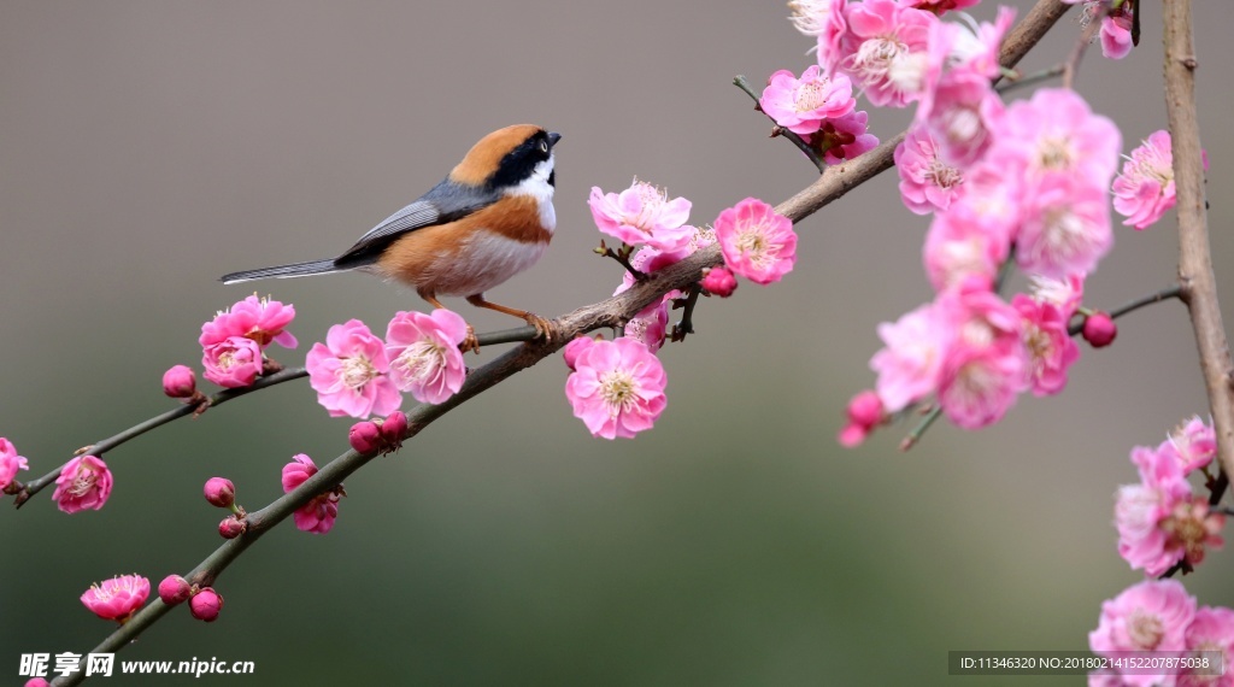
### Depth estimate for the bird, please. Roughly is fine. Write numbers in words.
Forty-three centimetres.

